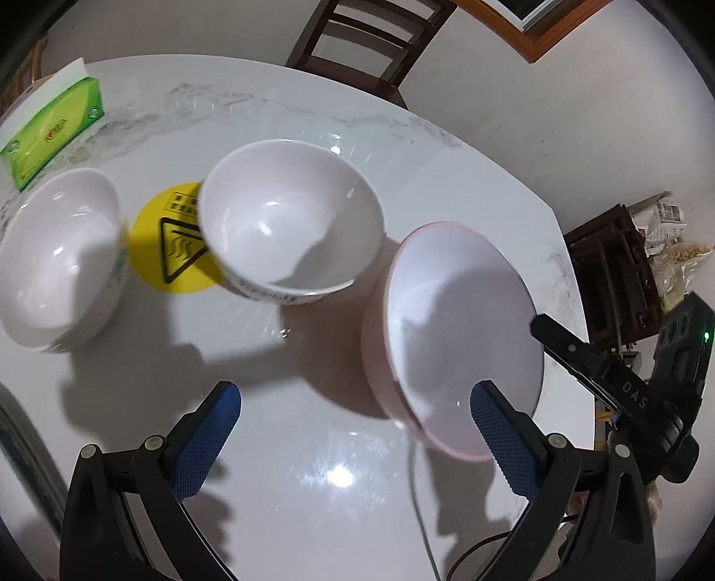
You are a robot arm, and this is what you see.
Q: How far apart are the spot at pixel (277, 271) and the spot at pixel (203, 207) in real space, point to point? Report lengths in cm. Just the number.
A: 7.8
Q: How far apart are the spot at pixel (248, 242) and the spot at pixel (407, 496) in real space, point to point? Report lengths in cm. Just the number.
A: 23.0
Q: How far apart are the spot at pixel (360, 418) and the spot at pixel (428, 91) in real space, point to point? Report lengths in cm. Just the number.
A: 105.7
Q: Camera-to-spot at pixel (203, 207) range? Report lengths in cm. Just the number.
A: 12.1
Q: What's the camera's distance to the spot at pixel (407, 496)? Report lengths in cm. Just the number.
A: 17.8
